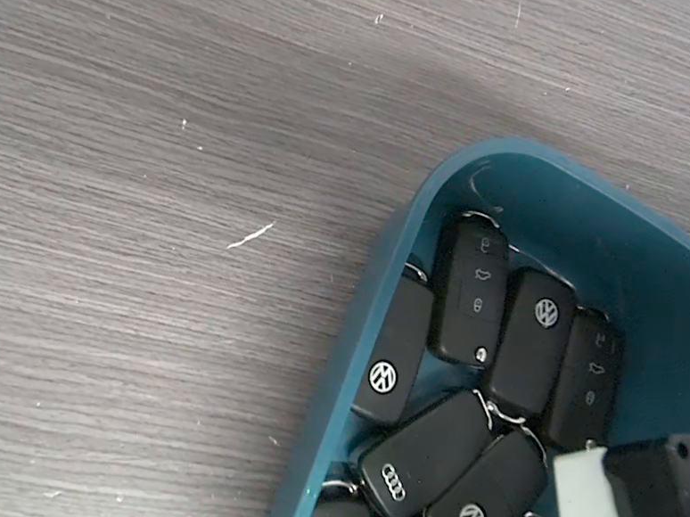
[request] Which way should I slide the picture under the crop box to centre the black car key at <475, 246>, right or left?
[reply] left
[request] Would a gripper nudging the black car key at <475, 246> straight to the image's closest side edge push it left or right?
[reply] right
